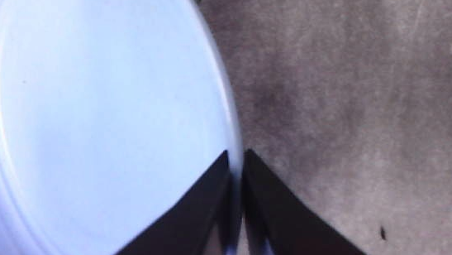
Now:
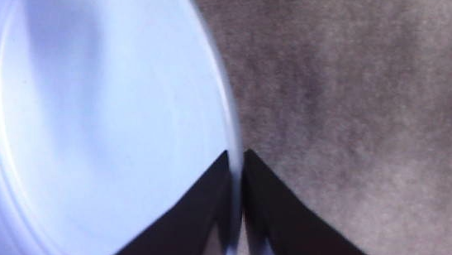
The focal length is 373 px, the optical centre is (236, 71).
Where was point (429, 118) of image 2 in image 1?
[331, 129]
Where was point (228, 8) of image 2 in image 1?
hidden
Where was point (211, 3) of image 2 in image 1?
hidden
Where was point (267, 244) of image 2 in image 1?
on the gripper
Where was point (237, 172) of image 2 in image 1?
on the gripper
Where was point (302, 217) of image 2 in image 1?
on the gripper
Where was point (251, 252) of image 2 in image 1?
on the gripper
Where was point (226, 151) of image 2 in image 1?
on the gripper
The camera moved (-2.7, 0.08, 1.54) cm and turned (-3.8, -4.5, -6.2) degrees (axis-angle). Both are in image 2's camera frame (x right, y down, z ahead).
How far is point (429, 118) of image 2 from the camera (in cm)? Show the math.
Same point in image 1: (331, 129)
Lens distortion: small
Corrected for the turn = (331, 129) rotated by (3.8, 4.5, 6.2) degrees = (356, 117)
Disparity in x = 356 - 429 = -73 px
Pixels from centre = 356 - 236 = 120 px
Depth = (focal length * move right - pixels from centre * move ahead) / disparity = (373 * (-2.7) - 120 * 1.54) / (-73) = (-1007.1 - 184.8) / (-73) = -1191.9 / (-73) = 16.3 cm
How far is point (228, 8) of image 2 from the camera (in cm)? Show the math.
Same point in image 1: hidden, so can't triangulate
Estimated depth: about 23.8 cm
